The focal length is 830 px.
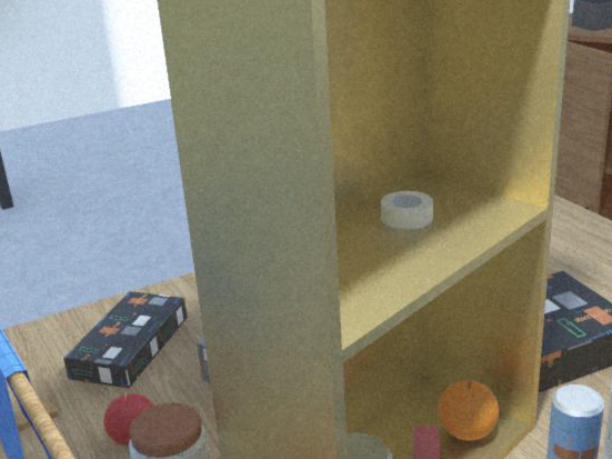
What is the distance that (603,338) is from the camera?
1.076m

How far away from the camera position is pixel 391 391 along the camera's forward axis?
1045mm

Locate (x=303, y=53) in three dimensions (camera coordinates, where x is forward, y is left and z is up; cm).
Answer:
(54.7, 0.1, 11.6)

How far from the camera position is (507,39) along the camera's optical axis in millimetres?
828

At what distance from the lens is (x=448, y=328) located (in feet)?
3.386

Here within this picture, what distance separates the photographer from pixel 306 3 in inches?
20.87

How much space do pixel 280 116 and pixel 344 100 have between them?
0.828 feet

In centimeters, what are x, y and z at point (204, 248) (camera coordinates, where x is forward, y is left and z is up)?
(71.4, 8.6, -1.6)

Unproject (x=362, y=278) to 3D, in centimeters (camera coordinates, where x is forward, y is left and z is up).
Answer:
(75.6, -5.2, -4.5)

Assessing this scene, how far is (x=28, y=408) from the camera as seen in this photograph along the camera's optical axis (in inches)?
25.48

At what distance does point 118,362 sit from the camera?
1.130 m

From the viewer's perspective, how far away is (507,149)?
875 mm

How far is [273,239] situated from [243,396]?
0.189 m

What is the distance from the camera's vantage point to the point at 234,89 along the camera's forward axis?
2.000ft

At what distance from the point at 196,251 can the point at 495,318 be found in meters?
0.414

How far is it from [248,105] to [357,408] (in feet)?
1.662
